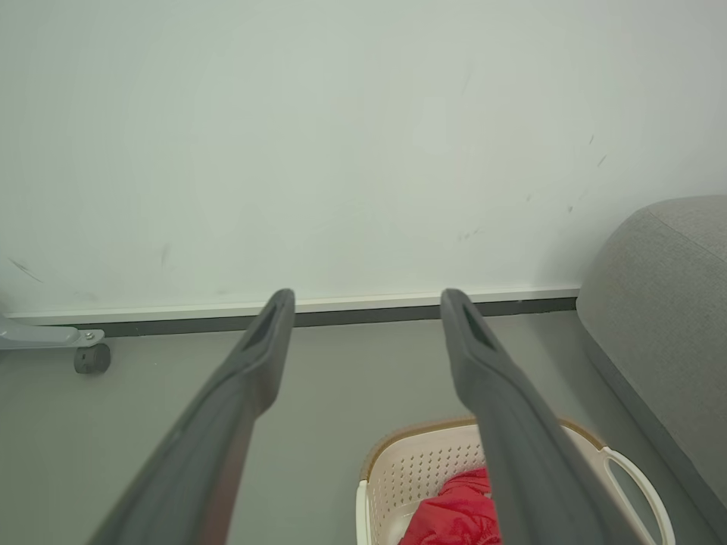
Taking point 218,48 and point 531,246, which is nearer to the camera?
point 218,48

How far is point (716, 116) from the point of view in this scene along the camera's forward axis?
0.62 metres

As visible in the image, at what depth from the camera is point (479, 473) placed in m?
0.47

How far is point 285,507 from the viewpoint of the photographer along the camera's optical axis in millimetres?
496

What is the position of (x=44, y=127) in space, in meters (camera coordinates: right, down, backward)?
(-0.485, -0.221, -0.545)

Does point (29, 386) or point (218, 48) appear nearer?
point (218, 48)

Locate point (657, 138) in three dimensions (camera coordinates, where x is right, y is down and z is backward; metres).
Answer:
(0.525, -0.240, -0.635)

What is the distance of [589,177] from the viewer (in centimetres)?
66.6

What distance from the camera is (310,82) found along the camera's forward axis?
0.55m

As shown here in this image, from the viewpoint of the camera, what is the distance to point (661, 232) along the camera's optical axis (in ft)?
1.68

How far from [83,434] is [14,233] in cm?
37.3

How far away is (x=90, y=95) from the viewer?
0.53 m

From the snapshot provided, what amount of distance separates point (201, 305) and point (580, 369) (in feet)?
2.50

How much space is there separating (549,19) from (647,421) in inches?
24.08

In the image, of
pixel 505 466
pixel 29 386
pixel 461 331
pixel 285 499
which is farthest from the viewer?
pixel 29 386

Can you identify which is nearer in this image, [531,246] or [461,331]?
[461,331]

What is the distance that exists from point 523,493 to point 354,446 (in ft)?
1.86

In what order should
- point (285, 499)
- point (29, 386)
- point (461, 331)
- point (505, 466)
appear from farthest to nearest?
1. point (29, 386)
2. point (285, 499)
3. point (461, 331)
4. point (505, 466)

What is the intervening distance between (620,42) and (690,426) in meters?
0.56

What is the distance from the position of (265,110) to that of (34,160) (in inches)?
14.94

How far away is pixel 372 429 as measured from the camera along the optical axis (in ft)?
1.96

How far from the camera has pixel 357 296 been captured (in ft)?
2.50

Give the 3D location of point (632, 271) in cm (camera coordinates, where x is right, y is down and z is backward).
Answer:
(40.7, -0.2, -53.7)
